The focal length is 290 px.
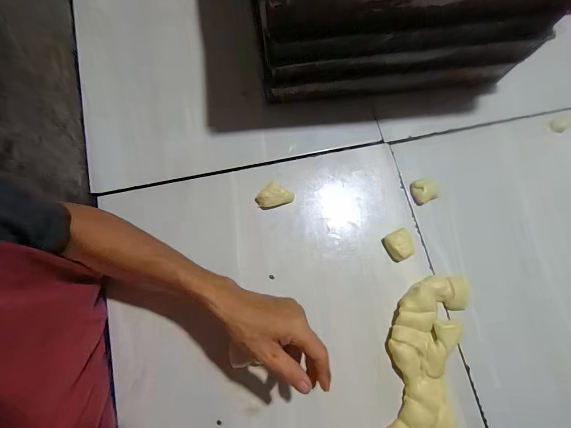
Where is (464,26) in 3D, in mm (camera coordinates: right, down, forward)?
(255, -268, 421)

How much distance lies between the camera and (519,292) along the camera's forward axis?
0.634 meters

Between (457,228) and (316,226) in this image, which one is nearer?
(316,226)

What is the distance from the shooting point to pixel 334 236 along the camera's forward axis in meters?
0.480

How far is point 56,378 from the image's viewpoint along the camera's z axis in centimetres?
30.2

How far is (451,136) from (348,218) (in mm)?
303

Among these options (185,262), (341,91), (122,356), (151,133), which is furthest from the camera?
(151,133)

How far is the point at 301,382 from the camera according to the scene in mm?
308

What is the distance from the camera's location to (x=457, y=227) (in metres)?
0.678

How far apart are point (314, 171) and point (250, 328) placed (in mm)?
286

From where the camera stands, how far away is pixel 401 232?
0.471 m

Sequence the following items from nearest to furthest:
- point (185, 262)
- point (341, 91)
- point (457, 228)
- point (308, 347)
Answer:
1. point (308, 347)
2. point (185, 262)
3. point (341, 91)
4. point (457, 228)

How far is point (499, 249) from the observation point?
655 millimetres

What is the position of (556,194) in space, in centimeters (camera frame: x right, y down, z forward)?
(54.3, -4.0, 59.0)

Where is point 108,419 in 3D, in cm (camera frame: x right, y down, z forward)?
(-21.9, 25.5, 36.6)

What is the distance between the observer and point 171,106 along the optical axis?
533 millimetres

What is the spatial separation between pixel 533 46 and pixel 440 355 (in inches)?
19.98

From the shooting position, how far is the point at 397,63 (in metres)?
0.471

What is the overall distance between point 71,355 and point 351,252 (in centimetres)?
38.4

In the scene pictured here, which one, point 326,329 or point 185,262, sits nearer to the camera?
point 185,262

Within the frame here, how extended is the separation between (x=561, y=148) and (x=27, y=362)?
0.853 metres

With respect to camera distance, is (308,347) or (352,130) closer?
(308,347)

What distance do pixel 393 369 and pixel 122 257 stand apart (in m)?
0.395
